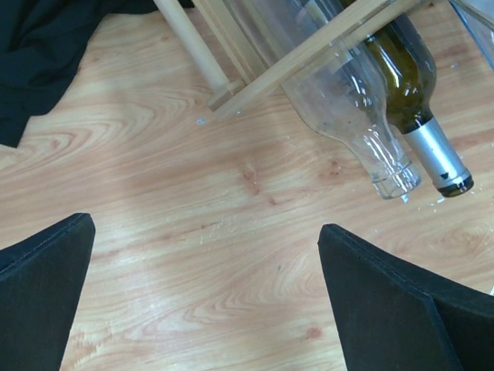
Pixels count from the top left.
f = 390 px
To push the bottle at x=401, y=53 aside, should the gripper travel along the left or right part of the frame?
Right
Which edge of the photo, right or left, is the bottle at x=401, y=53 farther from?
Left
